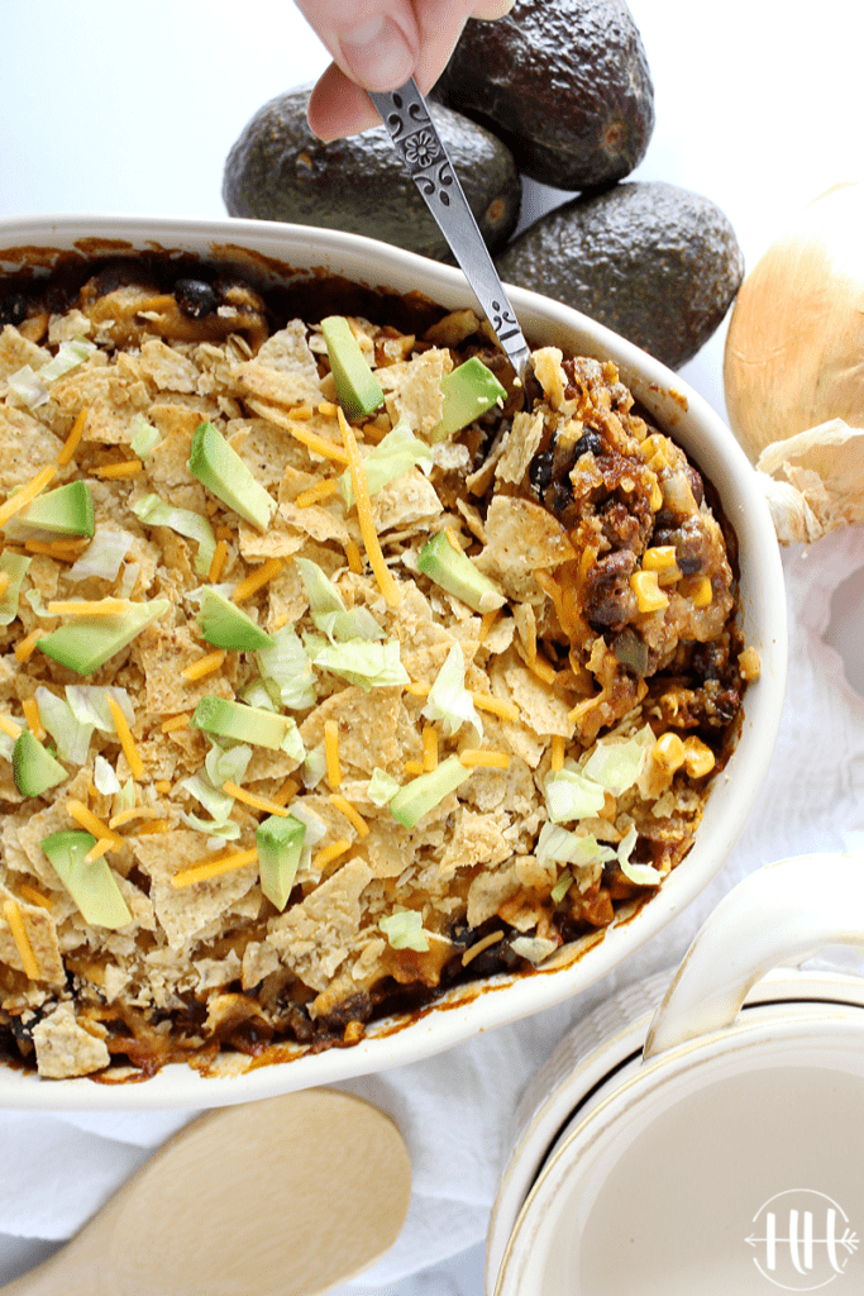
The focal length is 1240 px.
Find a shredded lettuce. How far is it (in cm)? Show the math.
Location: (452, 697)
Edges: (449, 649), (477, 746)
Span in pixels = sqrt((477 - 449)**2 + (746 - 649)**2) = 101 px
Real span ~ 2.8 cm
Distance = focal length * real span / span in pixels = 1240 * 2.8 / 101 = 34.4 cm
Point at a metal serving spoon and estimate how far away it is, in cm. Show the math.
Location: (449, 211)
Edges: (395, 90), (530, 375)
Span in pixels = sqrt((530 - 395)**2 + (375 - 90)**2) = 315 px
Real span ~ 9.2 cm
Distance = focal length * real span / span in pixels = 1240 * 9.2 / 315 = 36.2 cm
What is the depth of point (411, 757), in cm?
36.0
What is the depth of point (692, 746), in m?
0.37
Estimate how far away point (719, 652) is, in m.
0.37
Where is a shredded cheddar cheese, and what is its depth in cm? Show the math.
Location: (367, 518)
Edges: (338, 411), (390, 605)
Span in pixels = sqrt((390 - 338)**2 + (605 - 411)**2) = 201 px
Real span ~ 5.8 cm
Distance = focal length * real span / span in pixels = 1240 * 5.8 / 201 = 35.8 cm
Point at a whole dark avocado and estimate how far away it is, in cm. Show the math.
Location: (364, 179)
Edges: (227, 163), (520, 198)
Span in pixels = sqrt((520 - 227)**2 + (198 - 163)**2) = 295 px
Real span ~ 9.7 cm
Distance = focal length * real span / span in pixels = 1240 * 9.7 / 295 = 40.8 cm
